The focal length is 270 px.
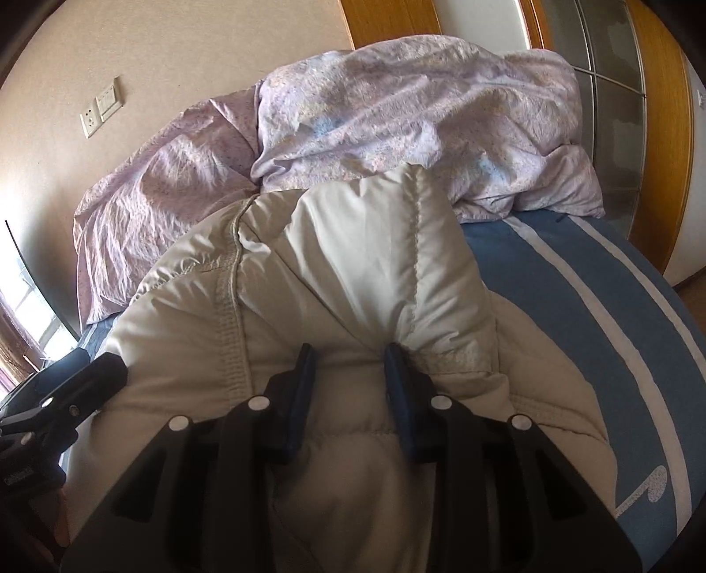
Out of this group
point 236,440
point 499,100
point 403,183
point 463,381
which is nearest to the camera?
point 236,440

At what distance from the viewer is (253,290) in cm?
12.3

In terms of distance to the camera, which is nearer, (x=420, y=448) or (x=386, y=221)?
(x=420, y=448)

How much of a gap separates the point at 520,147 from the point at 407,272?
0.36m

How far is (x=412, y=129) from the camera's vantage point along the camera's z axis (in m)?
0.29

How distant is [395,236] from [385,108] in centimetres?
28.5

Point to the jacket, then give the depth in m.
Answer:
[353,287], 0.122 m

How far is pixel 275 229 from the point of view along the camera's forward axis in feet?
0.49

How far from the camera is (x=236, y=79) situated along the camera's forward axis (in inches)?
14.29

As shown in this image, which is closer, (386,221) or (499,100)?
(386,221)

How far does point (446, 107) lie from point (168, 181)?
0.45 meters

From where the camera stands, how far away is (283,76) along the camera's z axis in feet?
0.99

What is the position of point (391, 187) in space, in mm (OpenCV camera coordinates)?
(18, -47, 120)

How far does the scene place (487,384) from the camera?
97 millimetres

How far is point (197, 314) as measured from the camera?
0.12 m

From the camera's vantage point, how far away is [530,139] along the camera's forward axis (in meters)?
0.30

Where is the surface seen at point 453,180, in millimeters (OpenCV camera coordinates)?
(140, -147, 336)

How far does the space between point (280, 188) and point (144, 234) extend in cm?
25.6
